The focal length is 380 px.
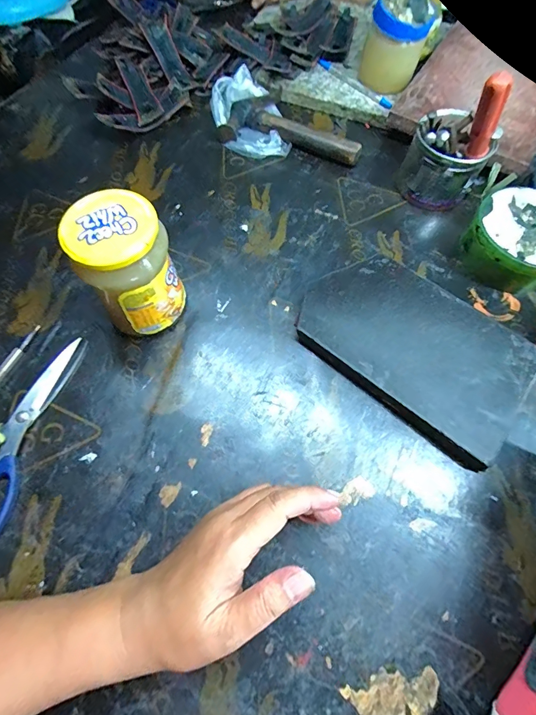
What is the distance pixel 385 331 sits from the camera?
374 mm

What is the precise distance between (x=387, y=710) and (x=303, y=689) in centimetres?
5.7

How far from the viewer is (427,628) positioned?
1.027ft

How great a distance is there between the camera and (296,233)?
430 millimetres

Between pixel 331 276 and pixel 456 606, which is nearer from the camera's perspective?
pixel 456 606

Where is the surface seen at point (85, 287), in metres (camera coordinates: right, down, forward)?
(-0.200, -0.078, 0.397)

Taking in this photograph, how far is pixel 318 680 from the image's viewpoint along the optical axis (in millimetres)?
300

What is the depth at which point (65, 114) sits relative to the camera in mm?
483

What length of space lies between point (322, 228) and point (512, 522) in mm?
329

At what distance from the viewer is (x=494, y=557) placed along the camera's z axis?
33.2 cm

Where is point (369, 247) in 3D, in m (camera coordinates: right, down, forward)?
(0.117, -0.130, 0.428)

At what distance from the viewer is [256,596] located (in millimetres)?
248

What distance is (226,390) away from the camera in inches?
14.39

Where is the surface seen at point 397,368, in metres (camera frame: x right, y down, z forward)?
(0.118, 0.007, 0.359)

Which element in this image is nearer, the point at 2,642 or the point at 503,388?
the point at 2,642

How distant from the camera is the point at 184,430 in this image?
1.155 feet

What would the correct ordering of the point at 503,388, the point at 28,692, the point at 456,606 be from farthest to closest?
the point at 503,388 → the point at 456,606 → the point at 28,692

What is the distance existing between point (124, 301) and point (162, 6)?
0.58 metres

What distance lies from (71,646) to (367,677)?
0.20 metres

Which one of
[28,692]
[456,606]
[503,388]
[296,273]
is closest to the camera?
[28,692]

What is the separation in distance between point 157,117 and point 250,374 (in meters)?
0.38

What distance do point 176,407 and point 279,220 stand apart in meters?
0.24

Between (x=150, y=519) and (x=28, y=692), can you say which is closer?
(x=28, y=692)
